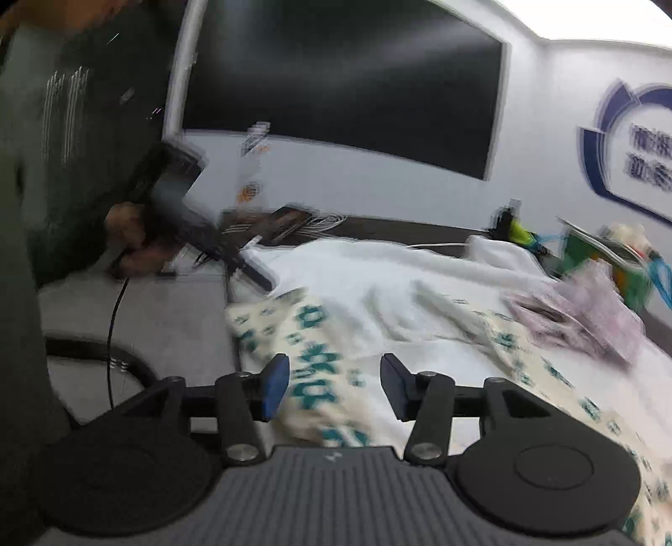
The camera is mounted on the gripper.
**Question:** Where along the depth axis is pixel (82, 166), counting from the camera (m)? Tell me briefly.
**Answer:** In this image, the depth of pixel (82, 166) is roughly 1.48 m.

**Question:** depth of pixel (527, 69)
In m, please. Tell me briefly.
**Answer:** The z-distance from the camera to pixel (527, 69) is 2.05 m.

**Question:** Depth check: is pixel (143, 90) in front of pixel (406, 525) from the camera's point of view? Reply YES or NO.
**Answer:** NO

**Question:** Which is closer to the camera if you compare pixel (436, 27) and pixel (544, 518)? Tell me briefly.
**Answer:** Between pixel (436, 27) and pixel (544, 518), the lens is nearest to pixel (544, 518).

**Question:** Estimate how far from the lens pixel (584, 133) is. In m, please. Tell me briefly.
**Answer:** Pixel (584, 133) lies at roughly 1.87 m from the camera.

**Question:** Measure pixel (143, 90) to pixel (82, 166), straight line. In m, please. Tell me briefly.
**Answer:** In the real scene, pixel (143, 90) and pixel (82, 166) are separated by 0.69 m, point to point.

